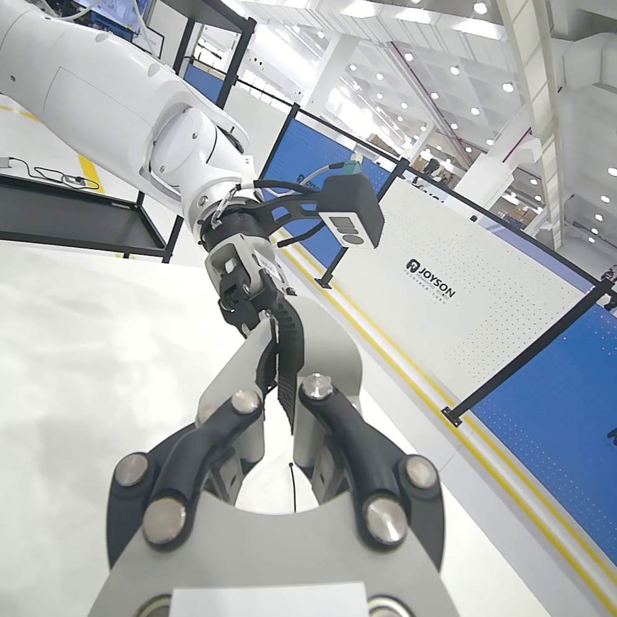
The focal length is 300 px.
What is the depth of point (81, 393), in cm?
31.7
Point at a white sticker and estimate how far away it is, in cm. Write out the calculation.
Pixel: (337, 606)
Edge pixels: (170, 606), (367, 606)
Apparent span = 367 - 170 = 197 px
Actual span ≈ 3.2 cm
Distance = focal length × actual span / apparent span = 300 × 3.2 / 197 = 4.9 cm
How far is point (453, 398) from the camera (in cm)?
148.7
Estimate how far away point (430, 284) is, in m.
1.460
